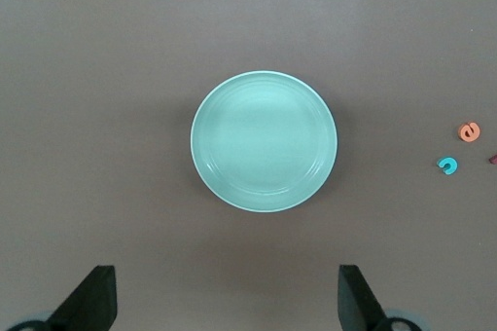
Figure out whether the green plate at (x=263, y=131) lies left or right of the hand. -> Right
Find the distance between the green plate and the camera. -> 52.6 centimeters
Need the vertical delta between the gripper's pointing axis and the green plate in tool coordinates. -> Up by 2.9 centimeters
